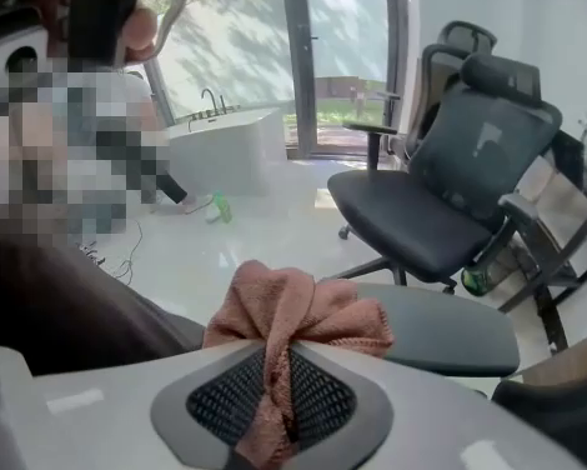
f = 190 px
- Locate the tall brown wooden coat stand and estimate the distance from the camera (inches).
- I don't see the tall brown wooden coat stand anywhere in the frame.
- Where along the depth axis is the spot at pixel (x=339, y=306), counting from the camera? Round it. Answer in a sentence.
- The distance from the camera to the spot at pixel (x=339, y=306) is 5 in.
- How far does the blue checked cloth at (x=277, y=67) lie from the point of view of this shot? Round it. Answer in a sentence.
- This image doesn't seem to have a blue checked cloth in it.
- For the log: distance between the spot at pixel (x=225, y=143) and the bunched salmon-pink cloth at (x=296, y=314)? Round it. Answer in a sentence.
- The spot at pixel (x=225, y=143) and the bunched salmon-pink cloth at (x=296, y=314) sit about 55 in from each other.
